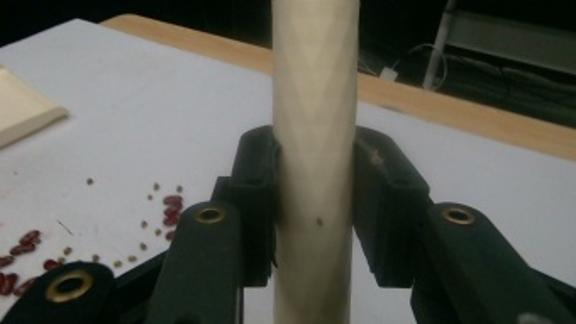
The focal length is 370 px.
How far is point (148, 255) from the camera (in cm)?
26.9
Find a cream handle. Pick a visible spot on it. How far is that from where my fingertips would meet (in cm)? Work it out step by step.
Where the fingertips would meet: at (311, 168), depth ≈ 11.2 cm
Cream handle: at (314, 114), depth ≈ 9.0 cm
Forward = object depth - fingertip depth = 9.0 - 11.2 = -2.2 cm
Right of the fingertips ≈ -0.1 cm
Down from the fingertips ≈ -1.5 cm
Total distance = sqrt(forward^2 + right^2 + down^2) = sqrt((-2.2)^2 + (-0.1)^2 + (-1.5)^2) = 2.7 cm
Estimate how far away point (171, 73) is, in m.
0.480
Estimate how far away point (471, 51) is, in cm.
159.4
